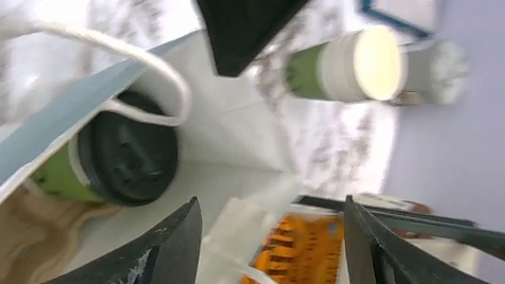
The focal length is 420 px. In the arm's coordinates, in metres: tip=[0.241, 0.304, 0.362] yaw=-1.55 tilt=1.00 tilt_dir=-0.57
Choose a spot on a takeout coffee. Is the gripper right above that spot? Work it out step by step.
Takeout coffee: at (124, 156)
Spot straight below the gripper: (107, 170)
Offset right in the image ≈ 0.014 m
Offset up in the image ≈ 0.008 m
Image right, in the arm's axes = (cos(yaw), sin(yaw)) = (cos(-1.55), sin(-1.55)) = (0.021, -1.000)
Image up, in the arm's axes = (-sin(yaw), cos(yaw)) = (1.000, 0.021)
Move = offset right × image right + offset up × image up = 0.014 × (0.021, -1.000) + 0.008 × (1.000, 0.021) = (0.008, -0.014) m
Goal = tip + move = (0.241, 0.304) + (0.008, -0.014) = (0.249, 0.290) m
Distance to move = √(0.008² + (-0.014)²) = 0.016 m
Lined up (within 0.02 m)? 0.016 < 0.02, so yes
